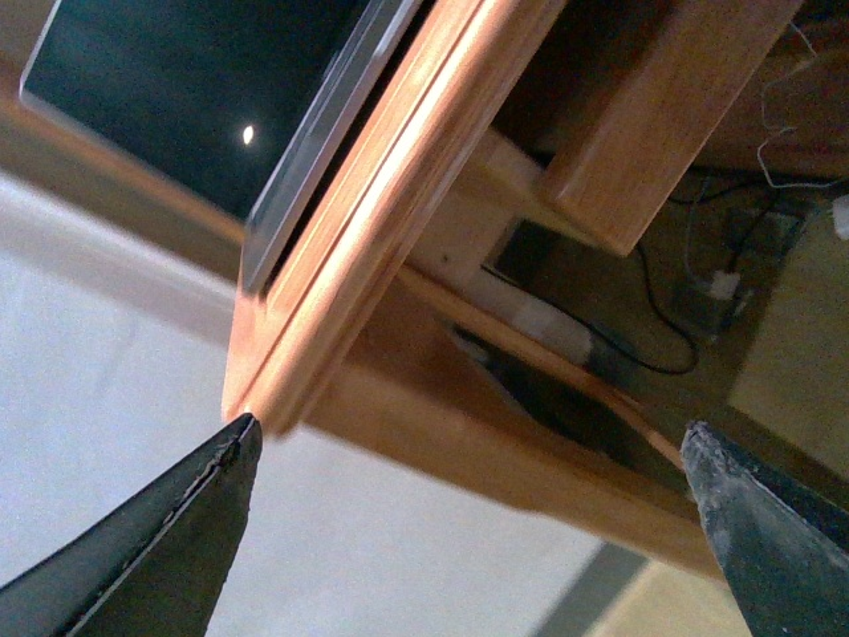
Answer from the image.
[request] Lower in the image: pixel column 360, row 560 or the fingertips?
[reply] pixel column 360, row 560
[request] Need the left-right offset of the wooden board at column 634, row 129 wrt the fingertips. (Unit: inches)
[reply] 2.8 to the right
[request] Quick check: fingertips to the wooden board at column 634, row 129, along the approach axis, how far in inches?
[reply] 5.3
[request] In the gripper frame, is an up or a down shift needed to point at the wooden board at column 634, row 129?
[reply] up
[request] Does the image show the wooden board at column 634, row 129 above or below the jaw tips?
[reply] above
